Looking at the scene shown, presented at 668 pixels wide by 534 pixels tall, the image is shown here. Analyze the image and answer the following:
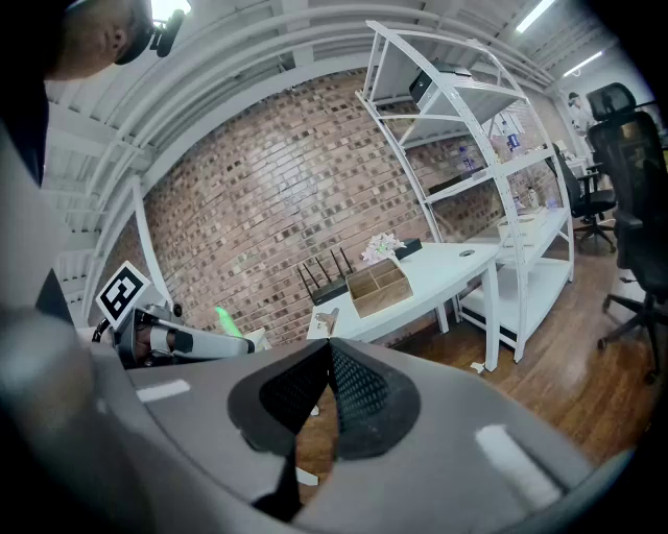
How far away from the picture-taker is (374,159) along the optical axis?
0.929 m

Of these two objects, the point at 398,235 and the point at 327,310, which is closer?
the point at 327,310

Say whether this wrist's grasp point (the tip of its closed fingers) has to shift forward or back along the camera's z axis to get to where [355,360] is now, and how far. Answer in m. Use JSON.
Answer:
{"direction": "back", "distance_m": 0.031}

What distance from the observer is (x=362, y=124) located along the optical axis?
89.1 cm

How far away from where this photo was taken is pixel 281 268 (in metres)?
1.033

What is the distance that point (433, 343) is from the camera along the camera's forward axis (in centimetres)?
97.3

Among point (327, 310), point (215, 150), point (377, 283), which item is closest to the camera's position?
point (377, 283)

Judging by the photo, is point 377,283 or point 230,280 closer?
point 377,283

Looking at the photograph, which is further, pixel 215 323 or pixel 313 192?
pixel 215 323

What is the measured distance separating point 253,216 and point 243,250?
0.814ft

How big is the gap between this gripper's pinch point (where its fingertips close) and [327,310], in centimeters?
61.5

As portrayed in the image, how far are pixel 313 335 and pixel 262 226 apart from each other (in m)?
0.792

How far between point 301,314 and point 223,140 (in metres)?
1.481

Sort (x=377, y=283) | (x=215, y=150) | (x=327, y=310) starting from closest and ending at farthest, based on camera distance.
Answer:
(x=377, y=283) → (x=327, y=310) → (x=215, y=150)

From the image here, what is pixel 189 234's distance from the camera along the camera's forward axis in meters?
1.005

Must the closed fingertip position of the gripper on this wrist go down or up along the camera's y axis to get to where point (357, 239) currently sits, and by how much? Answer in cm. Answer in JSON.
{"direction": "up", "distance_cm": 20.9}

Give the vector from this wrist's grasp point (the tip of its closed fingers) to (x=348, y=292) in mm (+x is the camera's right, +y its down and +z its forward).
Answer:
(88, 94, 676)

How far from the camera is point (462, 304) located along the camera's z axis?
95.4 cm

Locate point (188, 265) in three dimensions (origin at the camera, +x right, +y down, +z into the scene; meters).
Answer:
(-1.186, 0.017, 1.039)

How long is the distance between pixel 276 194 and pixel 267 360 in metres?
1.083

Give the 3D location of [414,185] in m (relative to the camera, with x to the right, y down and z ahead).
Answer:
(0.542, -0.512, 0.900)

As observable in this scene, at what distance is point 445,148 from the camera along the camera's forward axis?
89.4 centimetres

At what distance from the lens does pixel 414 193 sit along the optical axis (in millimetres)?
955

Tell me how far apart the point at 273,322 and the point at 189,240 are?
95.8cm

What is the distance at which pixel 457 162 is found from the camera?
0.905 m

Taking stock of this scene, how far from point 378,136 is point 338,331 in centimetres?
122.3

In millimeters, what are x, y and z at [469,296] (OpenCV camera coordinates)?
(1042, 254, 964)
